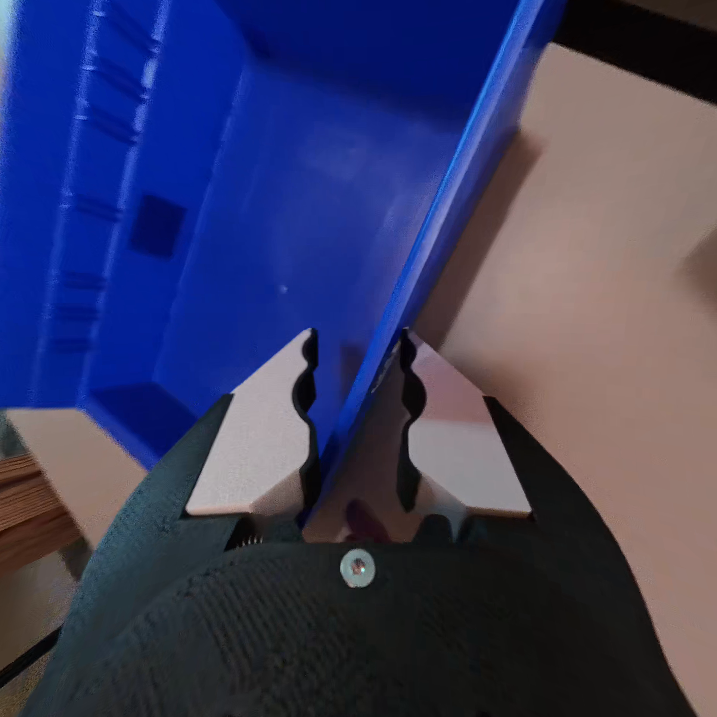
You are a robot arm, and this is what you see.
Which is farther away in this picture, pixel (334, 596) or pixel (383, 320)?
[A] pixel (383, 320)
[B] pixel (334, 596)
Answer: A
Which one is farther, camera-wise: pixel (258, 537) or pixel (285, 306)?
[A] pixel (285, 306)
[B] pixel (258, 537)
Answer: A
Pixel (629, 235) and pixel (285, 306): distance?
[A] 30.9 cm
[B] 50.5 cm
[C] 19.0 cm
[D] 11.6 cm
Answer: C
